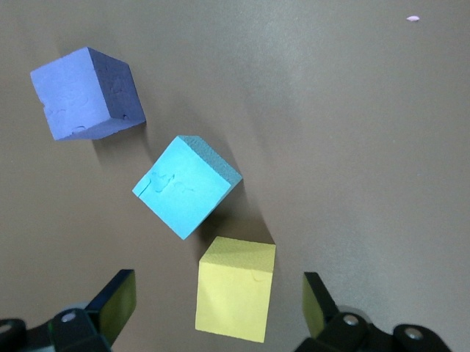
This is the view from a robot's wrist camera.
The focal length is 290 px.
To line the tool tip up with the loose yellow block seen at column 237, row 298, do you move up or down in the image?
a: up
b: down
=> b: down
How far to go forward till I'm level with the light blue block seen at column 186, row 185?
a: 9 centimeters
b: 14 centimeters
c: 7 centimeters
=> c: 7 centimeters
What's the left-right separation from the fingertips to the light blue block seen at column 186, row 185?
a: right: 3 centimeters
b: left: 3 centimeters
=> b: left: 3 centimeters
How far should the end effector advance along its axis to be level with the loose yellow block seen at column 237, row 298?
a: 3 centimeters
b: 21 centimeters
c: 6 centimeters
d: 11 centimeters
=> c: 6 centimeters
